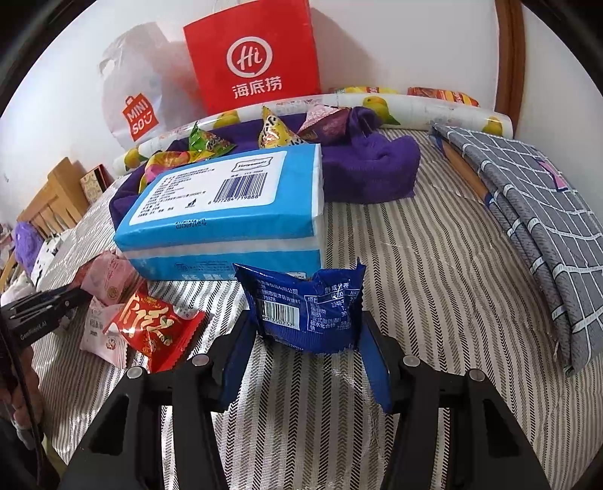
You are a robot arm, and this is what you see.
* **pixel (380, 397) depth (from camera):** 68 millimetres
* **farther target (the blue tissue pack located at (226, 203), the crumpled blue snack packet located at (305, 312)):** The blue tissue pack
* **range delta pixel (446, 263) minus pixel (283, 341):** 33 millimetres
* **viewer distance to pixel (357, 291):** 103 millimetres
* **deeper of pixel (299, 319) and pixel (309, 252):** Pixel (309, 252)
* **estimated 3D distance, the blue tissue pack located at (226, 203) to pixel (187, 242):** 37 millimetres
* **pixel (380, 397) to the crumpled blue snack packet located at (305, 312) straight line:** 49 millimetres
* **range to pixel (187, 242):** 130 millimetres
